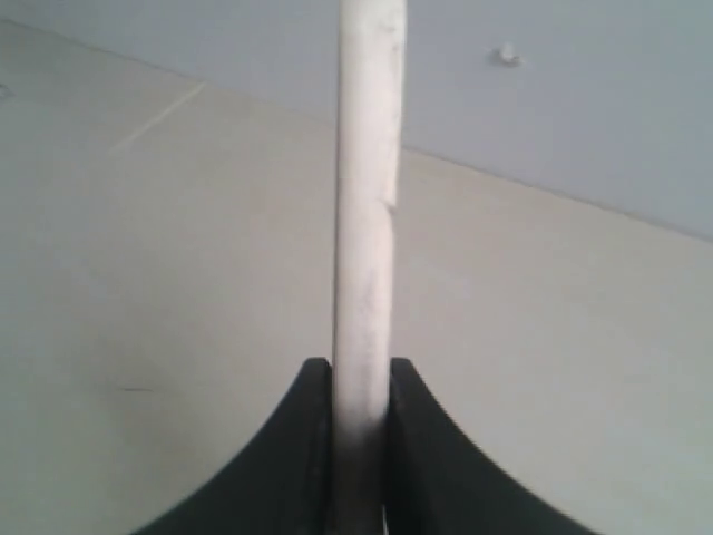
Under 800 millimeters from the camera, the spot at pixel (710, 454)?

Yep

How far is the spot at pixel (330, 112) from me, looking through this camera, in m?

It's about 0.636 meters away.

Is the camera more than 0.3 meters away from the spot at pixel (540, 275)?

Yep

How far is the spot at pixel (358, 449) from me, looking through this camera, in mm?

The spot at pixel (358, 449) sits about 94 millimeters away.

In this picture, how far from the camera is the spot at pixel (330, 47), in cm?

54.9 centimeters, roughly.

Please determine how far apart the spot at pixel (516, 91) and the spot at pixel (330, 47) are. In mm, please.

Roughly 211 millimeters in a straight line.

